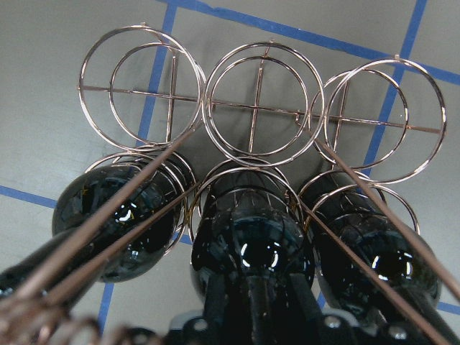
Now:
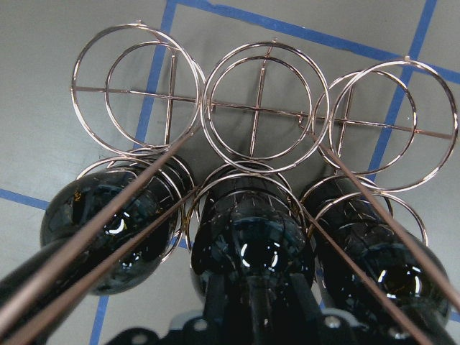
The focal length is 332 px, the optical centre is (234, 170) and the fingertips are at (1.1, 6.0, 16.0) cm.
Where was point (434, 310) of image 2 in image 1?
[425, 291]
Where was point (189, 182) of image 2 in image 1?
[190, 177]
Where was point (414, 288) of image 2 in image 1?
[405, 270]
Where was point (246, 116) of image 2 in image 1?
[245, 114]
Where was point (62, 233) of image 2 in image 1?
[73, 222]
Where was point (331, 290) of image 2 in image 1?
[329, 278]
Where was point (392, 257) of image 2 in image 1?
[385, 243]
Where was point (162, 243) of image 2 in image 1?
[167, 234]
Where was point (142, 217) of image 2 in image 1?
[148, 208]
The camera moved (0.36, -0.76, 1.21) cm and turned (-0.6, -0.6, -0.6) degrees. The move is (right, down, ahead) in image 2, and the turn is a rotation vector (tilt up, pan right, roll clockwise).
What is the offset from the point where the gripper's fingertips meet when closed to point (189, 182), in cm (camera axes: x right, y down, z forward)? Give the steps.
In image 1: (190, 177)
Lens distortion: small
Without the rotation = (190, 177) rotated by (0.6, 0.6, 0.6) degrees = (193, 173)
Shift in y = 173 - 182 = -9 px, too small to triangulate
Estimated depth ≈ 32.0 cm
Right of the camera = (x - centre x) * depth / focal length = (189 - 234) * 32.0 / 332 = -4.3 cm
Down from the camera = (y - centre y) * depth / focal length = (182 - 170) * 32.0 / 332 = 1.2 cm
From the fingertips = (right, down, depth) - fingertips = (-4.3, 1.2, 32.0) - (1.1, 6.0, 16.0) = (-5.4, -4.8, 16.0) cm
Would the fingertips close on that exact spot? no
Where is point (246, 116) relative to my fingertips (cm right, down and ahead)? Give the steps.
In image 1: (245, 114)
Lens distortion: small
Without the rotation = (245, 114) rotated by (0.6, 0.6, 0.6) degrees = (249, 111)
Shift in y = 111 - 116 = -5 px, too small to triangulate
Estimated depth ≈ 33.3 cm
Right of the camera = (x - centre x) * depth / focal length = (246 - 234) * 33.3 / 332 = 1.2 cm
Down from the camera = (y - centre y) * depth / focal length = (116 - 170) * 33.3 / 332 = -5.4 cm
From the fingertips = (right, down, depth) - fingertips = (1.2, -5.4, 33.3) - (1.1, 6.0, 16.0) = (0.1, -11.4, 17.3) cm
Would the fingertips close on that exact spot? no
